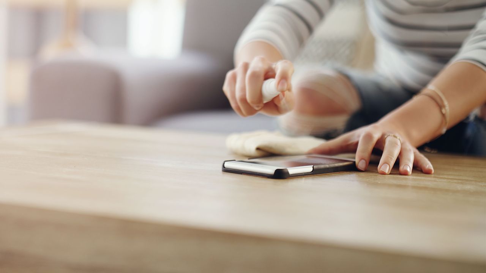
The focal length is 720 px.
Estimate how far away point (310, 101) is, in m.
1.186
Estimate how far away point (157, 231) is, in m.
0.577
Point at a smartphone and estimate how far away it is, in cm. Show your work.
Location: (289, 166)
Edges: (222, 168), (355, 164)
Size in pixels = √((355 − 222)² + (168 − 164)²) = 133 px
Real size ≈ 14.1 cm
Distance = focal length × real size / size in pixels = 720 × 14.1 / 133 = 76.3 cm
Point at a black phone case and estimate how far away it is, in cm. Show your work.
Location: (286, 174)
Edges: (223, 171), (357, 169)
Size in pixels = √((357 − 223)² + (171 − 169)²) = 134 px
Real size ≈ 14.3 cm
Distance = focal length × real size / size in pixels = 720 × 14.3 / 134 = 76.8 cm
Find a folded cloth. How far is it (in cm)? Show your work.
Location: (270, 143)
Edges: (226, 143), (324, 141)
Size in pixels = √((324 − 226)² + (143 − 141)²) = 98 px
Real size ≈ 12.2 cm
Distance = focal length × real size / size in pixels = 720 × 12.2 / 98 = 89.6 cm
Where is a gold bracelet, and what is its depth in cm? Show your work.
Location: (441, 105)
Edges: (430, 85), (446, 130)
Size in pixels = √((446 − 430)² + (130 − 85)²) = 48 px
Real size ≈ 6.2 cm
Distance = focal length × real size / size in pixels = 720 × 6.2 / 48 = 93.0 cm
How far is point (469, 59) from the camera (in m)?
0.948
